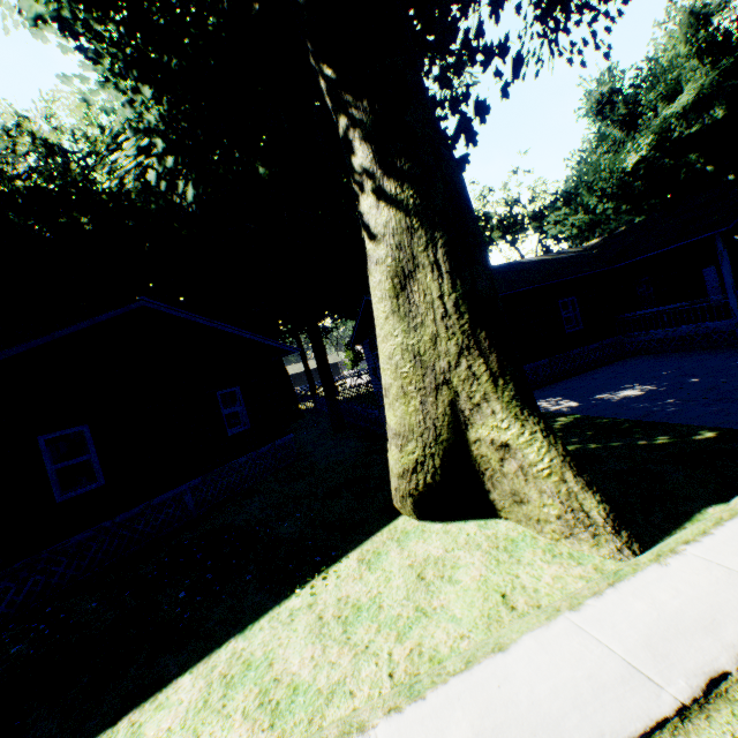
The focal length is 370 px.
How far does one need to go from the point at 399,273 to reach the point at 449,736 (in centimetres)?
636

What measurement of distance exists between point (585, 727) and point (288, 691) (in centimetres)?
292

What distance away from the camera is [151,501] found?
33.4ft

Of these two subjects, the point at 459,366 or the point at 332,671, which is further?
the point at 459,366

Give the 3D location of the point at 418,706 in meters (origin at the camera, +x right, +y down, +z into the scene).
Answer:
(0.45, 3.09, 3.38)

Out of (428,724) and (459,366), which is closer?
(428,724)

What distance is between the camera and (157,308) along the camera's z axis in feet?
36.5

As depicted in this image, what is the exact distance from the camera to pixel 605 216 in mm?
46188

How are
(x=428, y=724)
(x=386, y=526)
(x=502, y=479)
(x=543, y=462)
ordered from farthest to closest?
(x=386, y=526) > (x=502, y=479) > (x=543, y=462) > (x=428, y=724)

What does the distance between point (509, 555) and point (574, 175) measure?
5595 centimetres

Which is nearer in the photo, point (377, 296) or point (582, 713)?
point (582, 713)

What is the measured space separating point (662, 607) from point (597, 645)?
0.84 m

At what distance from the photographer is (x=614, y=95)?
42.9 meters

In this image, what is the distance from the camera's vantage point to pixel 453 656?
3879mm

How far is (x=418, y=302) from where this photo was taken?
698cm

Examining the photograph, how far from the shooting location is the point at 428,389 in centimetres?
684

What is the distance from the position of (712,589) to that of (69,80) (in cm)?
1723

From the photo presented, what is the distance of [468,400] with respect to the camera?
6387 millimetres

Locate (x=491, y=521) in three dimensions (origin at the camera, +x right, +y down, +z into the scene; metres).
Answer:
(2.13, 2.64, 6.39)

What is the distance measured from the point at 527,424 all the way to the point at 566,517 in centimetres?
138

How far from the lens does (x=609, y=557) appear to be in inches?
186

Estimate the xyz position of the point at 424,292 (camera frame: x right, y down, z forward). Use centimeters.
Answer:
(104, -143, 687)

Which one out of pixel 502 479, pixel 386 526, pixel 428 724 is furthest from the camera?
pixel 386 526
